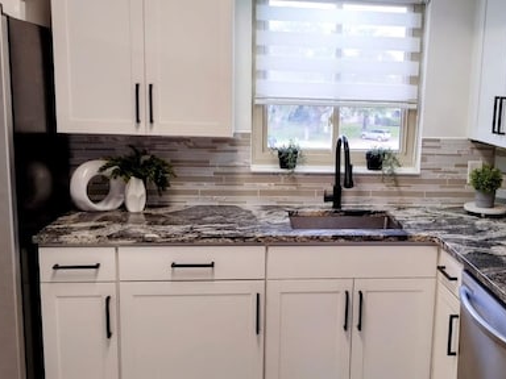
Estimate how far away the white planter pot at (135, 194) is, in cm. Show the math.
Edges: (135, 177), (135, 212)
True size ≈ 15.8 cm
Size in pixels = 212 - 177 = 35 px
Focal length ≈ 590 px
Distance from the camera = focal length × true size / size in pixels = 590 × 15.8 / 35 = 266.3 cm
